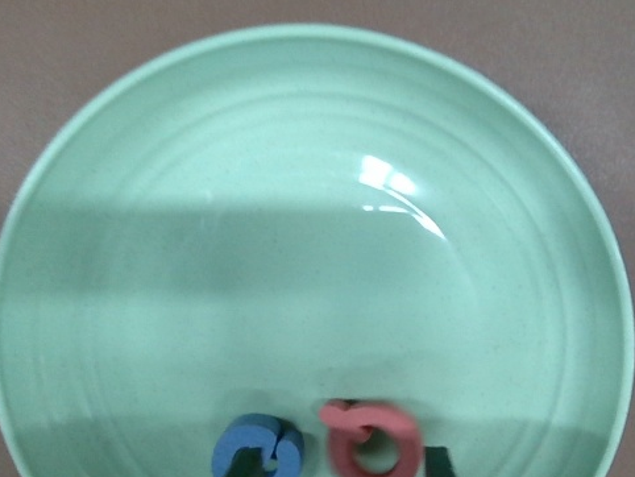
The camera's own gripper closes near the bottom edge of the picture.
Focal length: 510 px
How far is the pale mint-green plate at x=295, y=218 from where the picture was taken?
approximately 6.6 in
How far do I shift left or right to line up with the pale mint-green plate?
left: 0.6 in
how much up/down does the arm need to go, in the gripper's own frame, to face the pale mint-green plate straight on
up: 3.2 in
